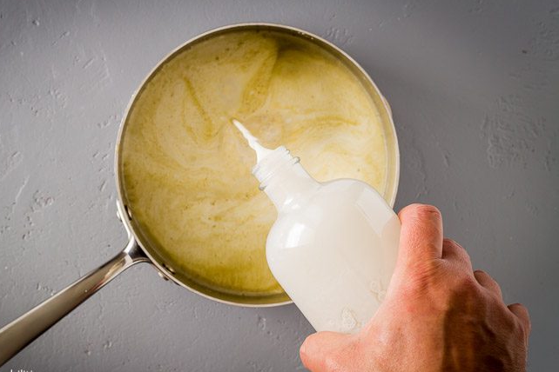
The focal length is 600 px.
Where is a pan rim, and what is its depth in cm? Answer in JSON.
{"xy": [156, 69], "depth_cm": 43.0}
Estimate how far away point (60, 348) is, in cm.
49.8
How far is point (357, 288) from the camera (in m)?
0.353
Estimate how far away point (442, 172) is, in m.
0.494
